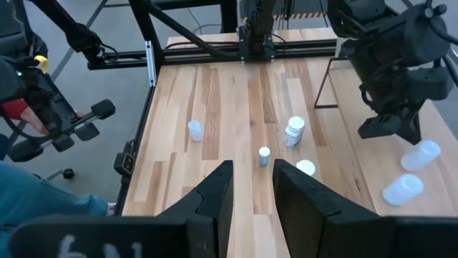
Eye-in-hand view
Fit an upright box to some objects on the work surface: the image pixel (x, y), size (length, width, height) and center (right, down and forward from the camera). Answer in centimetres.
- translucent white bottle: [295, 128], [4.1, 4.1, 8.5], [16.8, 1.3, 61.0] cm
- translucent white bottle: [196, 132], [3.3, 2.6, 6.4], [-9.1, 0.9, 65.3] cm

